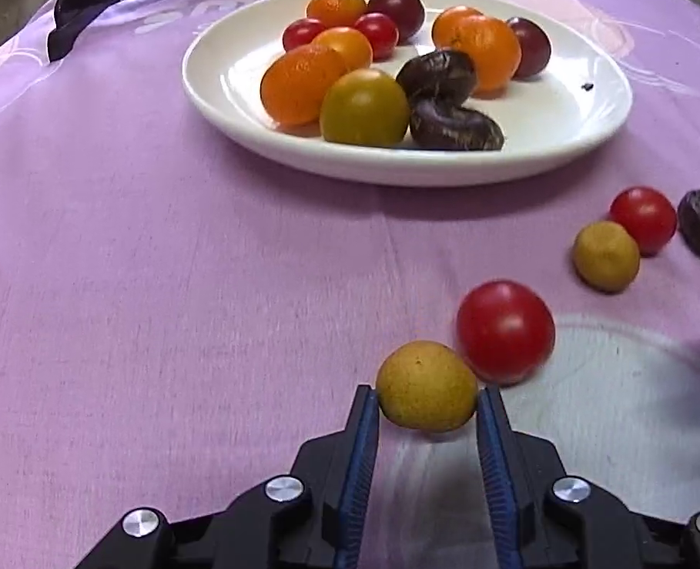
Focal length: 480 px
estimated depth of the purple worktop @ (86, 279) ... 17.7 cm
sensor-to-small yellow fruit @ (427, 407) distance ... 11.7 cm
depth at the surface at (552, 455) ... 8.7 cm
the surface at (285, 296) distance from viewpoint ... 16.9 cm
camera-to-surface at (280, 148) distance ... 17.3 cm
the surface at (51, 513) camera depth ... 11.8 cm
